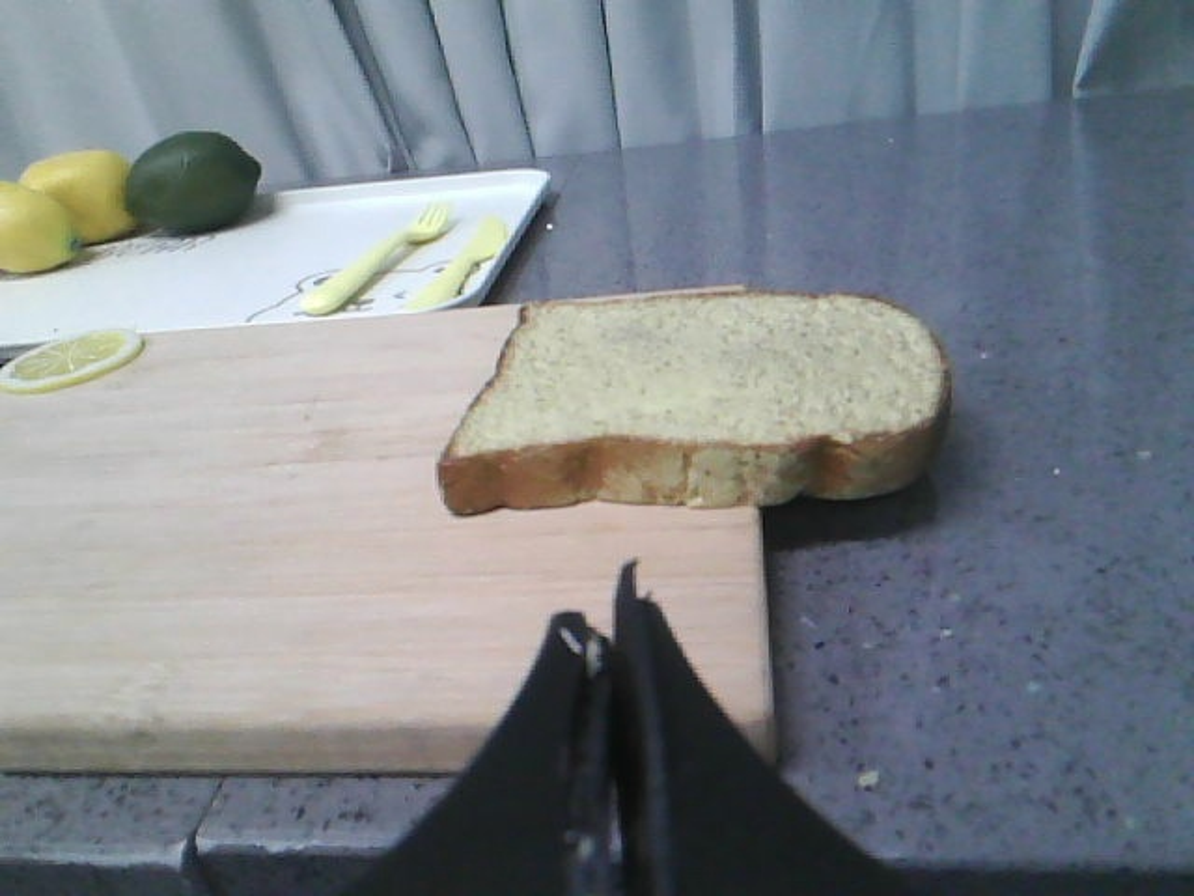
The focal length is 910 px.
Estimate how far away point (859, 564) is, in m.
0.243
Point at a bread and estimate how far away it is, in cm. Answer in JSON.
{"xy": [698, 400], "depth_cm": 26.9}
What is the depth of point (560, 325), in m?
0.332
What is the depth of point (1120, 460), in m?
0.267
